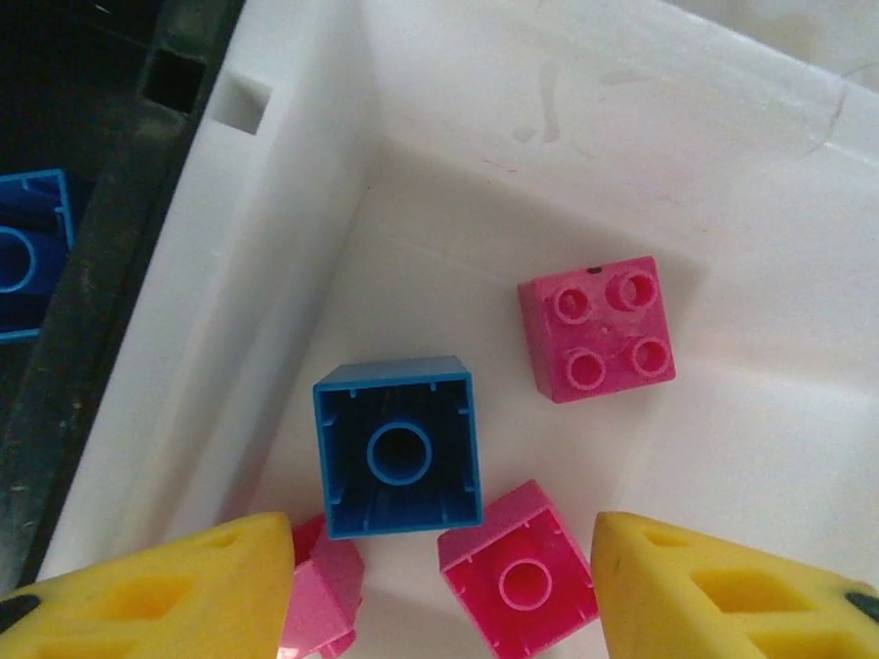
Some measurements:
**Does nudging the blue lego at x=41, y=202 toward the right edge of the picture mean closing in on the blue block at x=394, y=419 sideways?
(A) yes
(B) no**
A

**Looking through the camera, which side of the blue block at x=394, y=419 does the blue lego at x=41, y=202 not sit on, left or right?
(A) left
(B) right**
B

